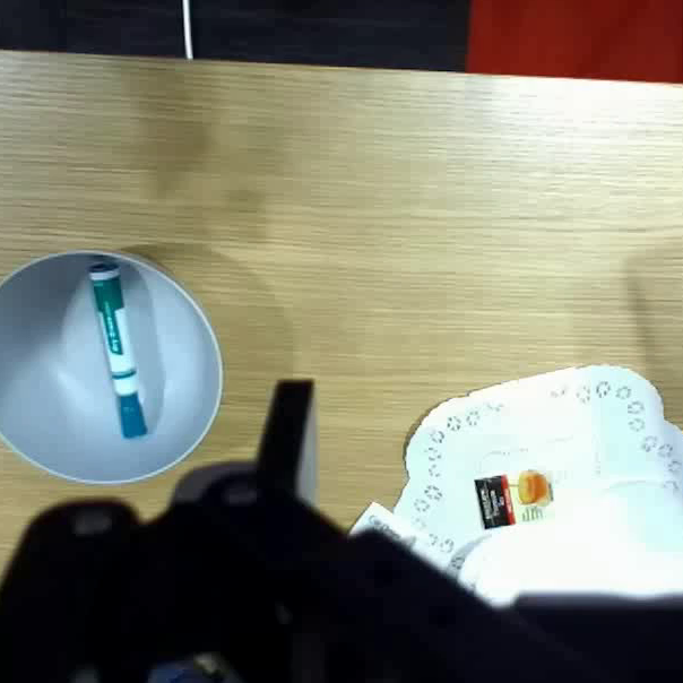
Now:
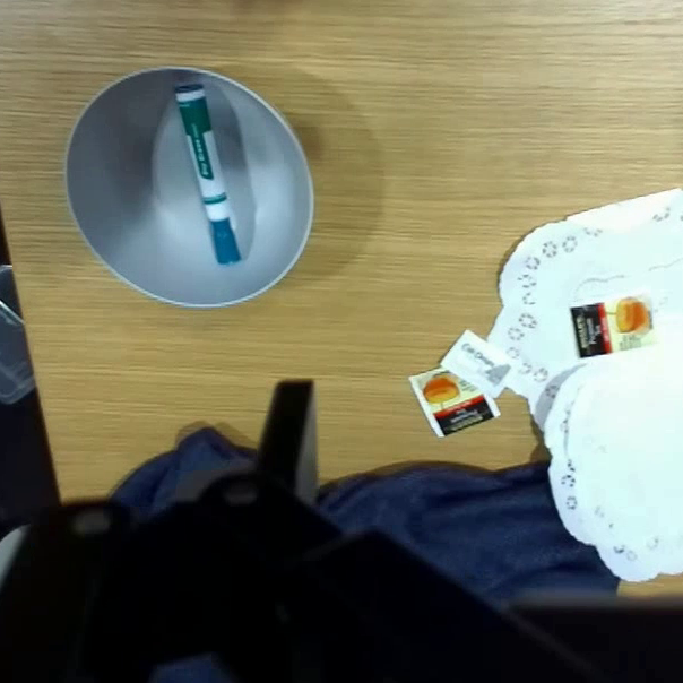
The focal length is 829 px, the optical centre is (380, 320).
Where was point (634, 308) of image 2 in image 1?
[536, 480]
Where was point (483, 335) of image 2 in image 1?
[389, 506]
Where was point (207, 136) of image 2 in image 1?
[119, 313]
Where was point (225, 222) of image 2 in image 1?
[133, 396]
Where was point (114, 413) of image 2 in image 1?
hidden
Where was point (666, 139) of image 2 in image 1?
[560, 322]
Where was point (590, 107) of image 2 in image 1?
[490, 292]
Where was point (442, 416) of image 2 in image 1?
hidden
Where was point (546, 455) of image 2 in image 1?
hidden
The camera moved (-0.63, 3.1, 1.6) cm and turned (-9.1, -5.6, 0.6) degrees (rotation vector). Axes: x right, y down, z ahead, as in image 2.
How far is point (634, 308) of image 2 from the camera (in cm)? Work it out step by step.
In image 1: (536, 480)
Lens distortion: small
Without the rotation = (536, 480) rotated by (9.1, 5.6, -0.6) degrees = (619, 346)
Disparity in y = 346 - 308 = 38 px
Pixels from centre = 346 - 320 = 26 px
Depth = (focal length * move down - pixels from centre * move ahead) / disparity = (829 * 3.1 - 26 * 1.6) / 38 = (2569.9 - 41.6) / 38 = 2528.3 / 38 = 66.5 cm
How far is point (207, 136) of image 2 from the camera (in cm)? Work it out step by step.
In image 1: (119, 313)
Lens distortion: small
Without the rotation = (119, 313) rotated by (9.1, 5.6, -0.6) degrees = (202, 184)
Disparity in y = 184 - 136 = 48 px
Pixels from centre = 184 - 320 = -136 px
Depth = (focal length * move down - pixels from centre * move ahead) / disparity = (829 * 3.1 - (-136) * 1.6) / 48 = (2569.9 - (-217.6)) / 48 = 2787.5 / 48 = 58.1 cm
